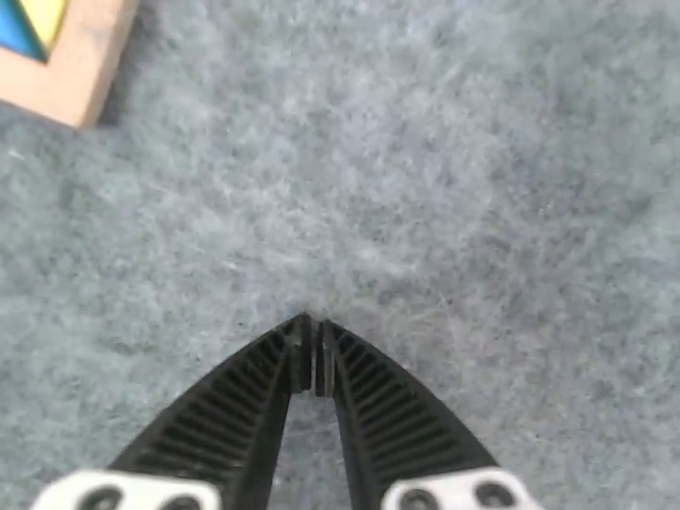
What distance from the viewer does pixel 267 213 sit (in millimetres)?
115

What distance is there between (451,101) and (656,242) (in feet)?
0.227

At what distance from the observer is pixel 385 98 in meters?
0.115

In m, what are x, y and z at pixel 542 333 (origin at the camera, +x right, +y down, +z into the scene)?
(0.052, 0.021, 0.131)

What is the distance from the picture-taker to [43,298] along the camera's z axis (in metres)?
0.111

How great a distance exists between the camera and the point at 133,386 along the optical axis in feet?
0.387

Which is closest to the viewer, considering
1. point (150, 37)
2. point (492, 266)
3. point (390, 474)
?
point (390, 474)

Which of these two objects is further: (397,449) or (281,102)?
(281,102)

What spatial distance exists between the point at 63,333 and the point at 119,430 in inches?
1.11

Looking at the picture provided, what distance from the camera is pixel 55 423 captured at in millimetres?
117

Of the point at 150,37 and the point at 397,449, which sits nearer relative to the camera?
the point at 397,449

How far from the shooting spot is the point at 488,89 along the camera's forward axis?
0.389ft

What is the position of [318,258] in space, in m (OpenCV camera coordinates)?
(-0.008, 0.001, 0.119)

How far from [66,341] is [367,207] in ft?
0.257

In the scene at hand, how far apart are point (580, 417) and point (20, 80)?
0.160 meters

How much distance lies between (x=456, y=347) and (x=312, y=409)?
0.135ft

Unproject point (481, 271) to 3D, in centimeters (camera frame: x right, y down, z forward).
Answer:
(3.5, 0.4, 12.6)

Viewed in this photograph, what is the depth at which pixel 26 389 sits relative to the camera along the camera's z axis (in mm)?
114

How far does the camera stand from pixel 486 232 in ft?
0.408

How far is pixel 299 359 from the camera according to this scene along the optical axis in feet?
0.353

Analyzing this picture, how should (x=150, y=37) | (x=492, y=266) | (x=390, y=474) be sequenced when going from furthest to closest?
1. (x=492, y=266)
2. (x=150, y=37)
3. (x=390, y=474)

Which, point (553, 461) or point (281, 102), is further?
point (553, 461)

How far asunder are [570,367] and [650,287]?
0.103ft
